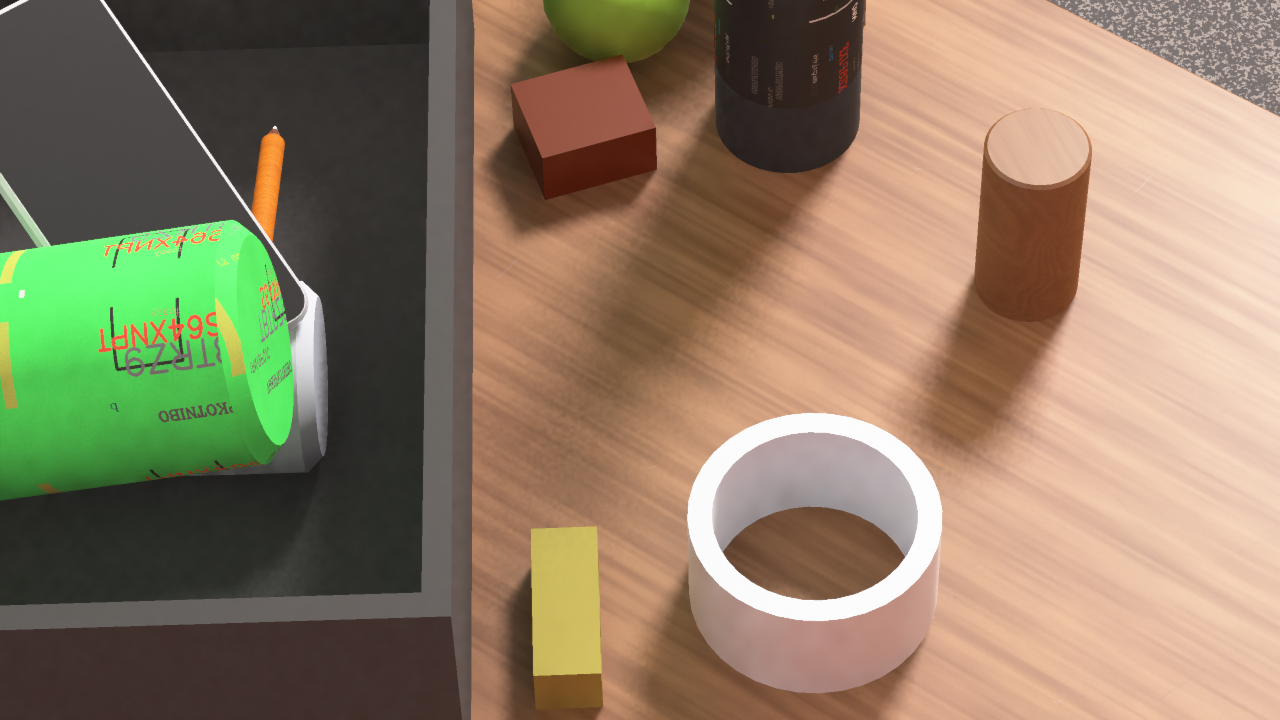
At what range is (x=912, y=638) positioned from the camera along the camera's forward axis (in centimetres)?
144.0

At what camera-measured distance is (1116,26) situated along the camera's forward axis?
2540 millimetres

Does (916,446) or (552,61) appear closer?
(916,446)

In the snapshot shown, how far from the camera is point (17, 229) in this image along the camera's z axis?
5.185 feet

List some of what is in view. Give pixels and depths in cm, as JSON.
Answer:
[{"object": "cylinder", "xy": [1032, 214], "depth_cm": 149.0}]

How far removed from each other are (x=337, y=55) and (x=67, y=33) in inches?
7.85

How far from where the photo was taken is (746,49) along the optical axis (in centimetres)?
154.2

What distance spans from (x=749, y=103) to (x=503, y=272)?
120 mm

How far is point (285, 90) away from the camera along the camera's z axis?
1623 mm

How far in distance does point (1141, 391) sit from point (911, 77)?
18.6 cm

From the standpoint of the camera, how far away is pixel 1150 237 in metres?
1.569

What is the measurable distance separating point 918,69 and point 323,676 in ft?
1.404

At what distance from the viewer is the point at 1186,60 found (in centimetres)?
252.0

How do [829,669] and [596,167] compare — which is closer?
[829,669]

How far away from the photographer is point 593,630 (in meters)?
1.431

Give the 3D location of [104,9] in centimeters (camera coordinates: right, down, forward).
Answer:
(-20.2, -13.2, 146.5)

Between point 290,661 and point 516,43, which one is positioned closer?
point 290,661

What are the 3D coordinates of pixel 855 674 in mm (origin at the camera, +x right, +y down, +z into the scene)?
(79, 116, 1433)
